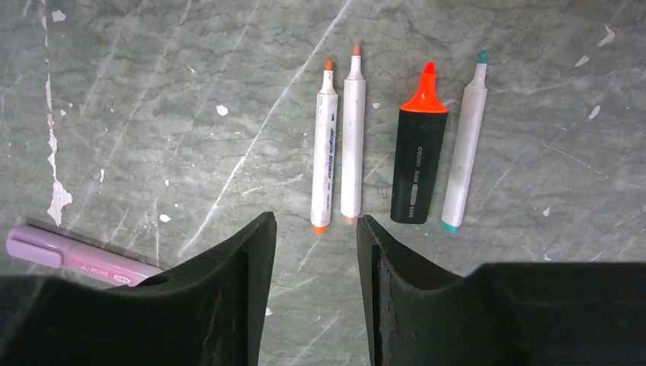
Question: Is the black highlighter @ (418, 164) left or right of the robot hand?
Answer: right

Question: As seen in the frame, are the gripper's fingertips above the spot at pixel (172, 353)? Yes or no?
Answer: yes

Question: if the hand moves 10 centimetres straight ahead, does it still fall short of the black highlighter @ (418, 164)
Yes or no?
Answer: no

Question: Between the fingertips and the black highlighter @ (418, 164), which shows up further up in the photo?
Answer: the black highlighter @ (418, 164)

